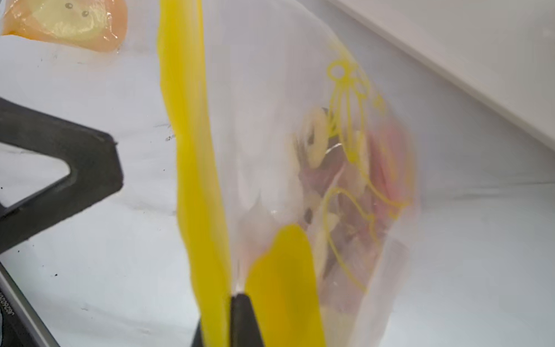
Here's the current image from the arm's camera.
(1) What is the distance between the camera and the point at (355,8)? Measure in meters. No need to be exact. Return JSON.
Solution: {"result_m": 0.25}
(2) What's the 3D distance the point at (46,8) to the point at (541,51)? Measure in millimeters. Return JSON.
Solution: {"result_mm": 383}
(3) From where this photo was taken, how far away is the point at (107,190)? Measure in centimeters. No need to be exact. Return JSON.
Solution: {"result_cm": 10}
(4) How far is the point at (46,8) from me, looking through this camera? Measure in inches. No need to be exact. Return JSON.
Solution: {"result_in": 12}
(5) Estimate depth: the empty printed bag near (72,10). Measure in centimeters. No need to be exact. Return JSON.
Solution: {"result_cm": 32}
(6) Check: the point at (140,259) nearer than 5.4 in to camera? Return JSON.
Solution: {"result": false}
